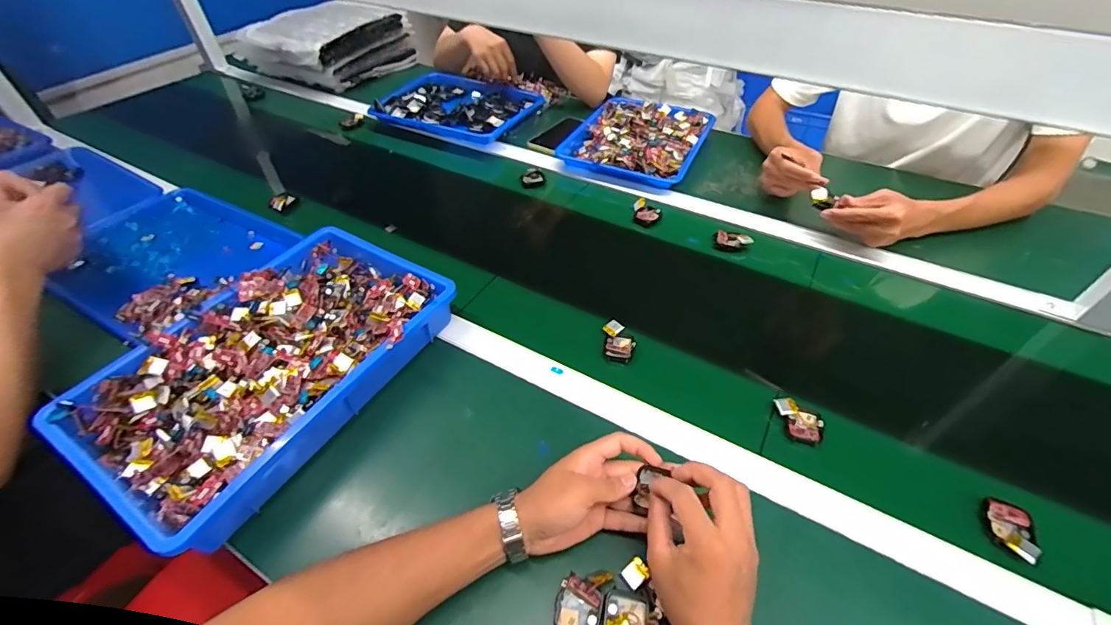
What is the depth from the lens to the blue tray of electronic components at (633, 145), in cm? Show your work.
Opposite edges: (555, 155), (712, 115)
Real size across the view ~ 33.0 cm
Apparent size = sqrt((712 - 555)**2 + (155 - 115)**2) = 162 px
Focal length ~ 470 px
Depth = focal length * real size / apparent size = 470 * 33.0 / 162 = 95.7 cm
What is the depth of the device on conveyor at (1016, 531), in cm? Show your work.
Opposite edges: (983, 511), (1041, 551)
Real size across the view ~ 6.6 cm
Apparent size = sqrt((1041 - 983)**2 + (551 - 511)**2) = 70 px
Depth = focal length * real size / apparent size = 470 * 6.6 / 70 = 44.3 cm
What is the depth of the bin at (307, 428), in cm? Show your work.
Opposite edges: (138, 541), (425, 267)
Real size across the view ~ 47.7 cm
Apparent size = sqrt((425 - 138)**2 + (541 - 267)**2) = 397 px
Depth = focal length * real size / apparent size = 470 * 47.7 / 397 = 56.5 cm
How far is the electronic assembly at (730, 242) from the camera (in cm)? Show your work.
Opposite edges: (713, 236), (753, 243)
Real size across the view ~ 6.5 cm
Apparent size = sqrt((753 - 713)**2 + (243 - 236)**2) = 41 px
Depth = focal length * real size / apparent size = 470 * 6.5 / 41 = 74.5 cm
